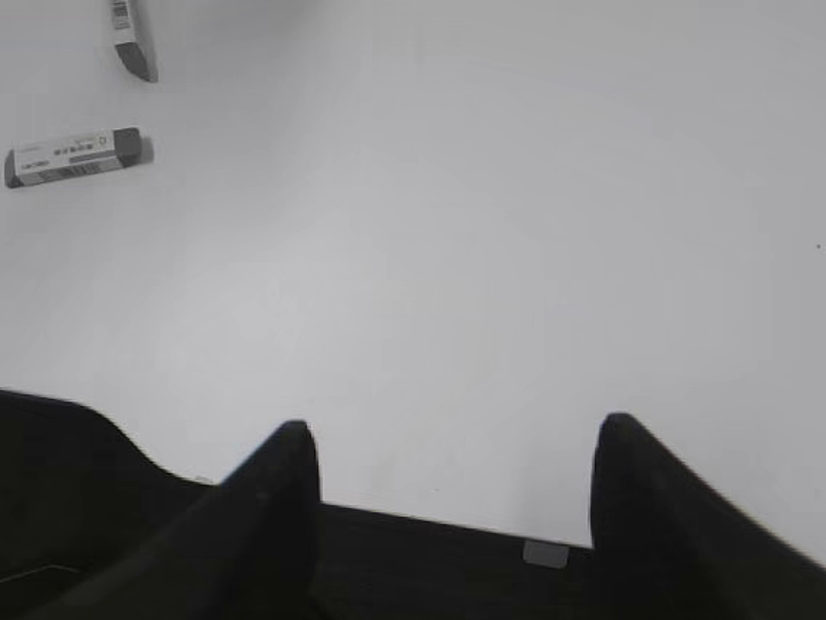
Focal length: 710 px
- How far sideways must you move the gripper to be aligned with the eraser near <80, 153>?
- left by 0.171 m
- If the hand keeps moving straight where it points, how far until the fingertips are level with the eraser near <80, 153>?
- 0.240 m
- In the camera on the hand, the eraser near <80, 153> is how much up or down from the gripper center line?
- up by 0.007 m
